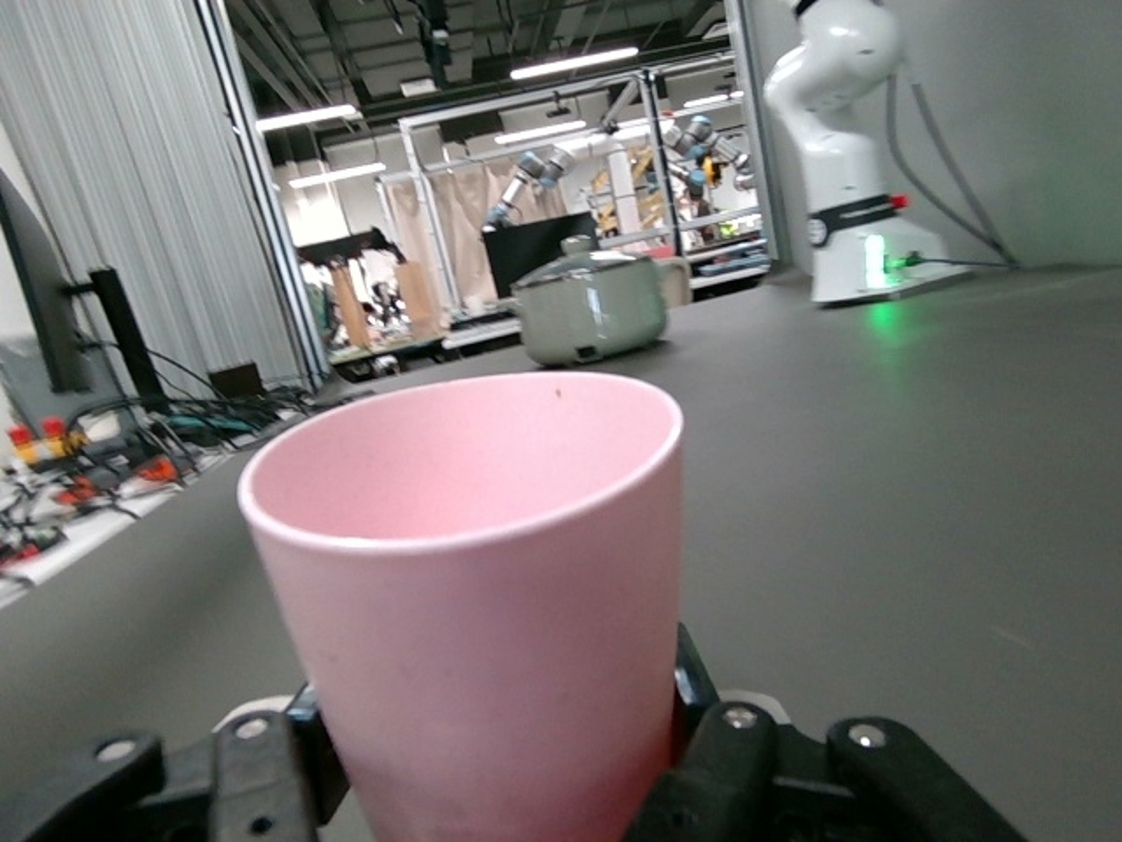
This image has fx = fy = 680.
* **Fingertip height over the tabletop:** 5 cm
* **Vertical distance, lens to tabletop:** 14 cm
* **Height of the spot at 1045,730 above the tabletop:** 0 cm
